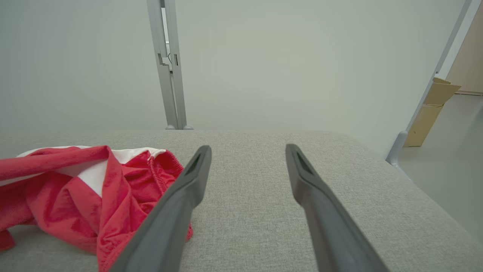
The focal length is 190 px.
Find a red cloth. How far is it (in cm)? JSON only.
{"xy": [84, 191], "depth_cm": 18.0}
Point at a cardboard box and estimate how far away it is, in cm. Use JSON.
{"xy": [443, 90], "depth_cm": 106.0}
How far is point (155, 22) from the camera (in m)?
0.566
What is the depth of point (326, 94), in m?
0.707
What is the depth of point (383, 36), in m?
0.615
